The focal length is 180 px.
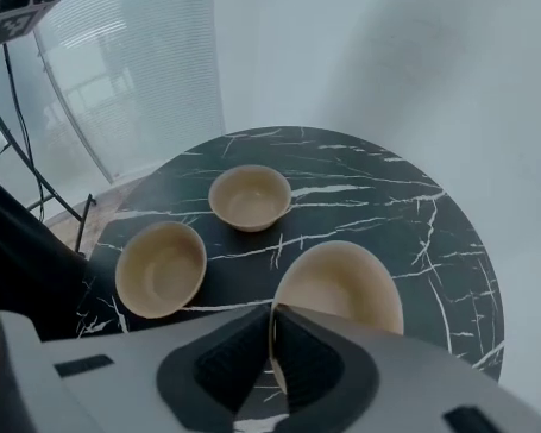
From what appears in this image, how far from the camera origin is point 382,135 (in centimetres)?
49.2

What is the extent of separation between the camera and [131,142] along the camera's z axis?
112.8 cm

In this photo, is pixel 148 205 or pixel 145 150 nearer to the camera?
pixel 148 205

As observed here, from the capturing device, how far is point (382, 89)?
0.42m

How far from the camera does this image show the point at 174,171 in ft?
1.15

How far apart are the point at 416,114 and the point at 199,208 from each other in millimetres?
581

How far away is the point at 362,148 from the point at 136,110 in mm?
1423

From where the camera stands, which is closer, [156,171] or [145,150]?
[156,171]

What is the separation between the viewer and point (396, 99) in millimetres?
395

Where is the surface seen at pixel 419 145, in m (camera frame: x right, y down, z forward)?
(0.411, -0.197, 0.392)

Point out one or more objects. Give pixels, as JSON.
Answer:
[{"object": "beige round bowl", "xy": [341, 283]}]

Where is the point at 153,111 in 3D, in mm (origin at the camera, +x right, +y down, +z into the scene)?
(-837, -754, 1048)

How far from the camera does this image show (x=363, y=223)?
292 mm

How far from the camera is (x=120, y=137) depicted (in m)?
1.06

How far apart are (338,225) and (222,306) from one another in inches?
8.43

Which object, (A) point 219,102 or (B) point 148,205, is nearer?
(B) point 148,205

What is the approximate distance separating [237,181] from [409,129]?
0.50 meters

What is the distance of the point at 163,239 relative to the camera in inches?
8.89
